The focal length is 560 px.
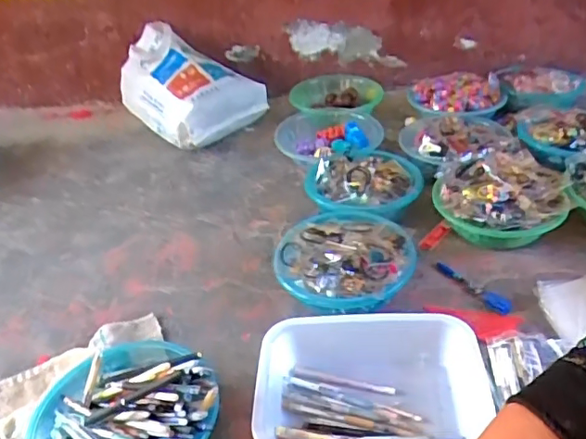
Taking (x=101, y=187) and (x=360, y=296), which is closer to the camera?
(x=360, y=296)

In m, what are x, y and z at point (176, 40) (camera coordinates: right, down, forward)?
(-0.324, -0.502, 1.580)

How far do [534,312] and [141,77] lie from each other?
1.166 m

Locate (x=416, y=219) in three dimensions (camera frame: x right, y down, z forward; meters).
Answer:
(0.264, 0.001, 1.167)

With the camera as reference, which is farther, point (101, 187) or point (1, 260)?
point (101, 187)

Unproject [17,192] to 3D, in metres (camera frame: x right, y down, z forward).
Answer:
(-0.656, -0.065, 1.374)

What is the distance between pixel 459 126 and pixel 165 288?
2.377 feet

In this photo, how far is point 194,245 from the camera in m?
1.102

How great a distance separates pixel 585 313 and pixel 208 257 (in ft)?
2.156

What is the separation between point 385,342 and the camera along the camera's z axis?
788mm

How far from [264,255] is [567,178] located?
1.959 ft

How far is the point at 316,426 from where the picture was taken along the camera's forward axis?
2.390ft

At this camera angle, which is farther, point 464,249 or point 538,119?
point 538,119

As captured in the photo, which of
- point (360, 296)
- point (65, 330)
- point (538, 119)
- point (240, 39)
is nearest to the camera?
point (360, 296)

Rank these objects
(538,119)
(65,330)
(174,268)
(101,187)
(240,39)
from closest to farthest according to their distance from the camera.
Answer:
1. (65,330)
2. (174,268)
3. (538,119)
4. (101,187)
5. (240,39)

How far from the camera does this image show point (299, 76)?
182.8 cm

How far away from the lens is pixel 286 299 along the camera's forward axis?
884 mm

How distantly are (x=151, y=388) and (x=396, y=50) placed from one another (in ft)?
4.480

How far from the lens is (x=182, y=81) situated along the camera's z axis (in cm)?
146.6

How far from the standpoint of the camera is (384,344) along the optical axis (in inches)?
31.06

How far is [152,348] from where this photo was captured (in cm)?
79.6

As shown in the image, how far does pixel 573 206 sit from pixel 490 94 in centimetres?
49.2

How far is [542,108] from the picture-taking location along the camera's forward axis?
127.8 centimetres
